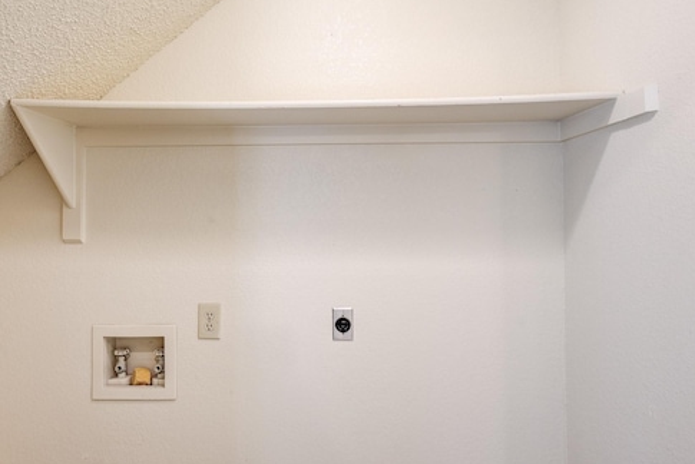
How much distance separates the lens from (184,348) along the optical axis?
129 centimetres

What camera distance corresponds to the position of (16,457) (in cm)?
126

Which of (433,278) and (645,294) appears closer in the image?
(645,294)

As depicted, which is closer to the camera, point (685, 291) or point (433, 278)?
point (685, 291)

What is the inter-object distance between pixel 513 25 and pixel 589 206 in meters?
0.55

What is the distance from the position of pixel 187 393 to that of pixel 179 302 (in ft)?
0.82

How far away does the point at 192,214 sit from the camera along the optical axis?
1286 mm

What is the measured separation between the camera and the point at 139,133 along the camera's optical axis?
1250mm

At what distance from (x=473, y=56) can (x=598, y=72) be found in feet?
1.03

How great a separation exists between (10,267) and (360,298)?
0.98 metres

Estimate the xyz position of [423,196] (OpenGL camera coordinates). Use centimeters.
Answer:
(21, 10, -133)

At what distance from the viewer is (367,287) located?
1327 millimetres

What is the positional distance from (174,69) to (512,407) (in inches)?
52.4

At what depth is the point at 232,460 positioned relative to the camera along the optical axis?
1.30m

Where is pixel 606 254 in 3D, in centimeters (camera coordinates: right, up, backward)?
(60, -5, -116)

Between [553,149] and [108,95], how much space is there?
125cm

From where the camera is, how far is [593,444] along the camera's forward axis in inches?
48.7

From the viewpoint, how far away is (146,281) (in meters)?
1.28

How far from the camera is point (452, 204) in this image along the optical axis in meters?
1.33

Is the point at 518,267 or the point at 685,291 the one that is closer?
the point at 685,291

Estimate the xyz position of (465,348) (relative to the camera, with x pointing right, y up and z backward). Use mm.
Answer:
(320, -320, -1344)
